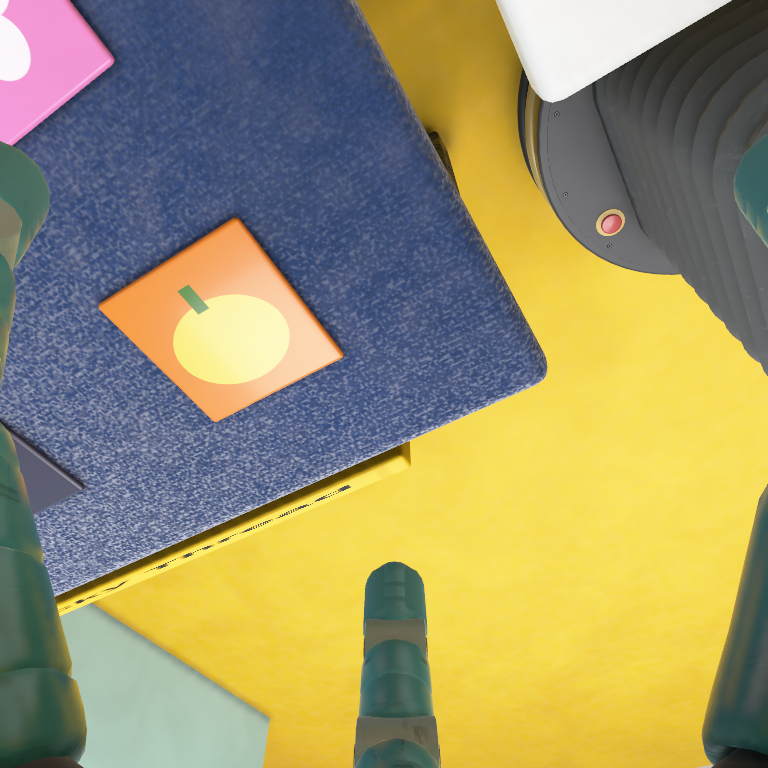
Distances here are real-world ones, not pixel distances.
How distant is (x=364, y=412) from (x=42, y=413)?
1.086 feet

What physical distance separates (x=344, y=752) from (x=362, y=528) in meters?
1.63

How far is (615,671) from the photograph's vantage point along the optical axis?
2380mm

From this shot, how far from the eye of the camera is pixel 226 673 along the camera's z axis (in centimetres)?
239.1

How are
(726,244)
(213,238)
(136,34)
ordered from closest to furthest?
(136,34) < (213,238) < (726,244)

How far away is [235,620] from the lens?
216.4cm

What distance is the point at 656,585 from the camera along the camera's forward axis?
6.674ft

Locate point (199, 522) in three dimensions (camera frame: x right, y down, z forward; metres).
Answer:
(-0.221, 0.166, 0.717)

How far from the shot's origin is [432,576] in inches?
78.92

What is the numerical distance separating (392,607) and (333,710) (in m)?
2.77

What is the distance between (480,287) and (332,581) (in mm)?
1693

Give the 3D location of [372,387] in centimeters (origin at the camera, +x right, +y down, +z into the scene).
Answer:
(-1.1, 0.3, 59.5)

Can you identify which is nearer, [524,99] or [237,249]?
[237,249]

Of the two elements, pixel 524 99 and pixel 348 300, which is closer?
pixel 348 300

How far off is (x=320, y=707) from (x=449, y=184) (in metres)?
2.61

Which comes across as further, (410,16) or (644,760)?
(644,760)

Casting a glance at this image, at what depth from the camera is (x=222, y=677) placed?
7.908 ft

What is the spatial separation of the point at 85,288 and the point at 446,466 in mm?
1286

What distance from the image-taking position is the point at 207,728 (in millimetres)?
2306

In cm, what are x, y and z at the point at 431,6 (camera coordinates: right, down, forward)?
(8.2, -64.9, 102.9)

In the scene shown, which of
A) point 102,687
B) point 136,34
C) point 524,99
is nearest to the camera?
point 136,34

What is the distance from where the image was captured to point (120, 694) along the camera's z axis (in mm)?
2047

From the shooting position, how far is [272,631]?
2207 millimetres
